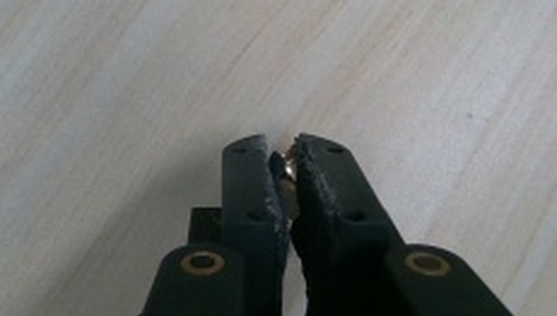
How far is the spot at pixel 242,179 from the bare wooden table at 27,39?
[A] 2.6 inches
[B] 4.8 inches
A
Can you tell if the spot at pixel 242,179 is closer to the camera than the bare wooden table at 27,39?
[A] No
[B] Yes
B
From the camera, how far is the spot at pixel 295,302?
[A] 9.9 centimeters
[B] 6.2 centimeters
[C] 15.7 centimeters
A
